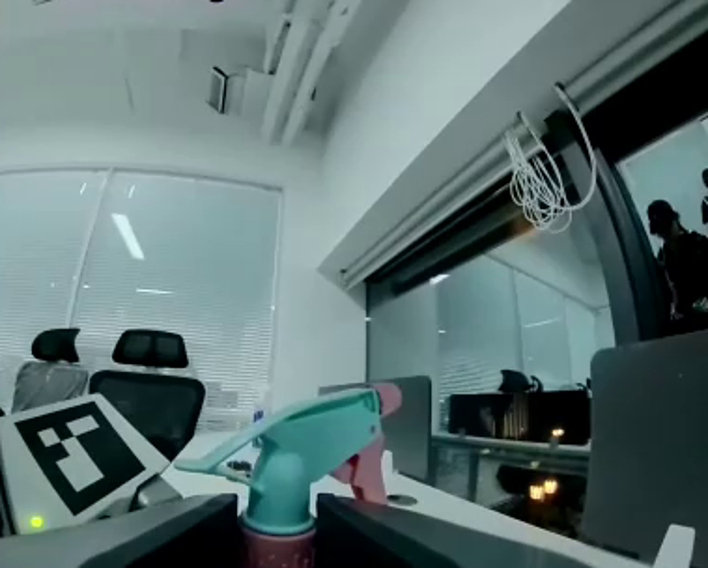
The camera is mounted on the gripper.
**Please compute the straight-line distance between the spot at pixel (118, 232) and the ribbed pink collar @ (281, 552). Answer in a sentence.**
In the real scene, the spot at pixel (118, 232) and the ribbed pink collar @ (281, 552) are separated by 75.2 inches, point to point.

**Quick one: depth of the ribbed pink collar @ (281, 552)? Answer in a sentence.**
The range from the camera to the ribbed pink collar @ (281, 552) is 2.7 inches.

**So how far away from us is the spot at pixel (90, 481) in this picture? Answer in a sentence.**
The photo places the spot at pixel (90, 481) at a depth of 2.7 inches.

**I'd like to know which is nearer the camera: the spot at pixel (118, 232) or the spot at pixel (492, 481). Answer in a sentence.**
Of the spot at pixel (118, 232) and the spot at pixel (492, 481), nearest the camera position is the spot at pixel (492, 481).

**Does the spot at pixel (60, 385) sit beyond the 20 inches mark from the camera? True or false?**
True

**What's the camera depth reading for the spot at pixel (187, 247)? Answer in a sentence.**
The distance between the lens and the spot at pixel (187, 247) is 59.7 inches.

